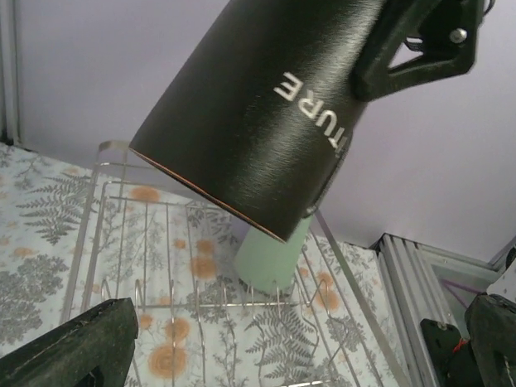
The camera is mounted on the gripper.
TCP approach distance the black mug @ (245,130)	5.6cm
the black mug @ (245,130) offset above or below gripper aim (wrist camera)	Up by 3.5cm
L/R offset from the gripper to the black mug @ (245,130)	Left by 2.1cm
